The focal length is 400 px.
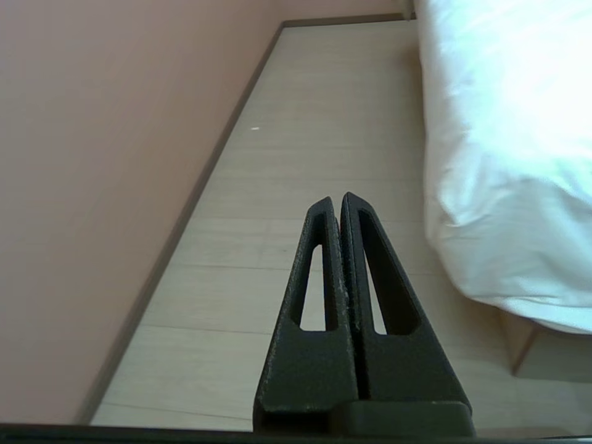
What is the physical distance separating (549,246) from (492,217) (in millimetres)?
84

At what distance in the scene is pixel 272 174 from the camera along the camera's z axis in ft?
4.577

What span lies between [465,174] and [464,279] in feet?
0.582

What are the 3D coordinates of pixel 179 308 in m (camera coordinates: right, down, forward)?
(-0.300, 0.223, 1.036)

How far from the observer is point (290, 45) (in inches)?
86.41

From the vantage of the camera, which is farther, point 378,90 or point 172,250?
point 378,90

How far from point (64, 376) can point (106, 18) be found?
0.753 meters

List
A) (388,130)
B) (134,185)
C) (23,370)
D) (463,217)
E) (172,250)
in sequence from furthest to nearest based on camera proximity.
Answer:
(388,130)
(172,250)
(134,185)
(23,370)
(463,217)

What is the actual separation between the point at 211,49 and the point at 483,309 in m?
1.203

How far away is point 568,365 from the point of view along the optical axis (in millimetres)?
750

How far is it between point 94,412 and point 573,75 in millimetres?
1053

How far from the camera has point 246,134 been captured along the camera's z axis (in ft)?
5.248

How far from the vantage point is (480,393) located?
791mm

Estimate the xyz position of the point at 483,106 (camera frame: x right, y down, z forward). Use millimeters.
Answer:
(248, -152, 530)

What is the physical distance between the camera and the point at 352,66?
1.937 meters

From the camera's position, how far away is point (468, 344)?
867mm

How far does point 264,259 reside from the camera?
112.0 cm

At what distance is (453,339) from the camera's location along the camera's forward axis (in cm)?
88.1

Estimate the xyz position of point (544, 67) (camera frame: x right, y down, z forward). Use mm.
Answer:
(344, -214, 553)

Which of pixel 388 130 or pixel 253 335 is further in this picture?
pixel 388 130

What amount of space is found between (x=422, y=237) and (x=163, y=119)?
786mm

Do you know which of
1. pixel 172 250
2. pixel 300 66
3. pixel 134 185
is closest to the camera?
pixel 134 185

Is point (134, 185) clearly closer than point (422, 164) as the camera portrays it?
Yes
